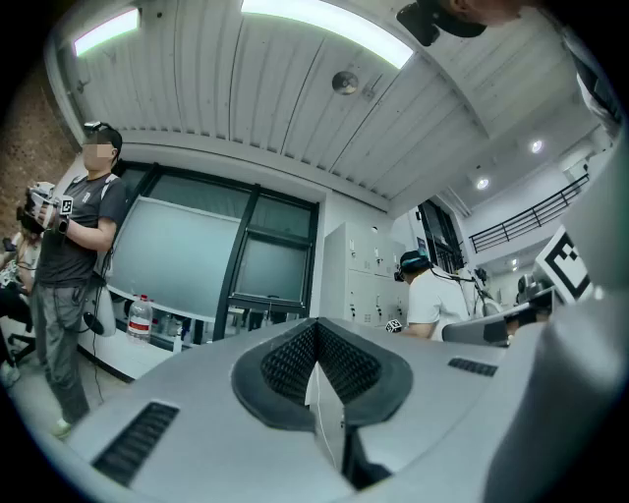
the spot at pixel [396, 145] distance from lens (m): 1.56
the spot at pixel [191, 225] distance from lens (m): 1.45
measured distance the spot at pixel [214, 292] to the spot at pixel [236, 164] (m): 1.55
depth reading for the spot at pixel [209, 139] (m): 1.44
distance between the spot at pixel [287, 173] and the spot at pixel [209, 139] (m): 1.17
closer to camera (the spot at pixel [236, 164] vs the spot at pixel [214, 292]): spot at pixel [214, 292]
